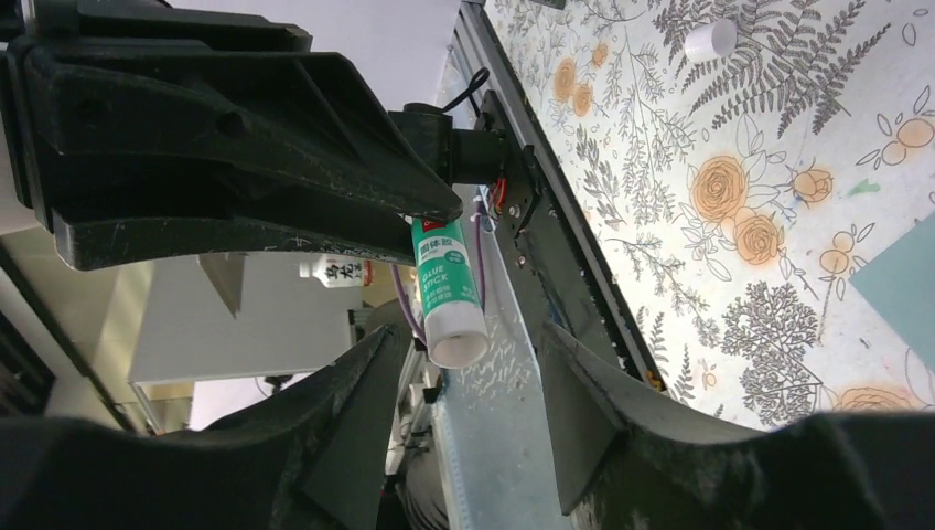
Give me the depth of the green-and-white glue stick.
=> 5.6 inches
camera to the small white cylinder seen at [712, 39] distance pls
=> 10.5 inches
Relative to the gripper, how far over to the left or right is the small white cylinder seen at [712, 39]?
=> 5.4 inches right
